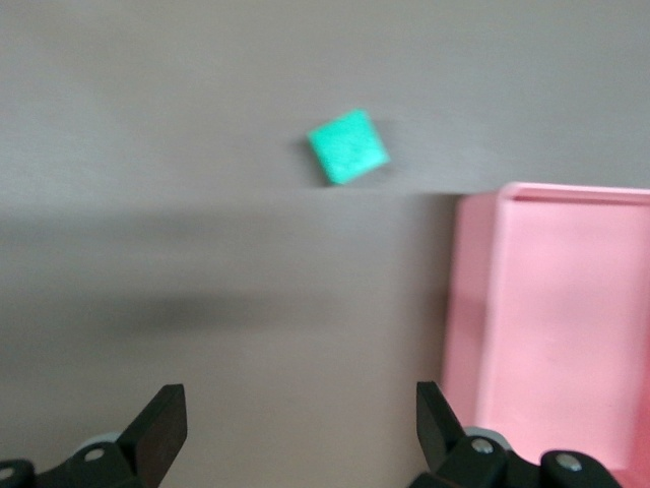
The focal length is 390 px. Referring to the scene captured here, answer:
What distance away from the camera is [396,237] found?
393 millimetres

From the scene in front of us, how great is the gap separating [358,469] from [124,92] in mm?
447

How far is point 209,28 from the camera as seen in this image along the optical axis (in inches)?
14.08

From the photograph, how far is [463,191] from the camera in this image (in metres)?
0.391

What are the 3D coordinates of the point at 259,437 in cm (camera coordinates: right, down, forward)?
(-7.1, 20.2, 41.1)

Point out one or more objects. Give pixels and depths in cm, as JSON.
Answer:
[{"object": "tray", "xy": [554, 305], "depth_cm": 41.5}]

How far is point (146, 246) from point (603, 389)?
1.673ft

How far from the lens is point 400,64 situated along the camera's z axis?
373 mm

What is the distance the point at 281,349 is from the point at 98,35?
34.0cm

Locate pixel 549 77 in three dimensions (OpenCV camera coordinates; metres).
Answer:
(0.220, -0.166, 0.385)

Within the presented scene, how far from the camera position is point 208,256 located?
0.383m

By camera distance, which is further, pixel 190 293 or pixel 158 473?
pixel 190 293

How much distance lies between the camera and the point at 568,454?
96mm

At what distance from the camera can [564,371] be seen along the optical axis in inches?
16.79

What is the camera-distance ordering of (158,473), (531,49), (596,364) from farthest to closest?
(596,364), (531,49), (158,473)

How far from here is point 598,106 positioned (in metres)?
0.392

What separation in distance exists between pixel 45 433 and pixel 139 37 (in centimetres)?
39.8
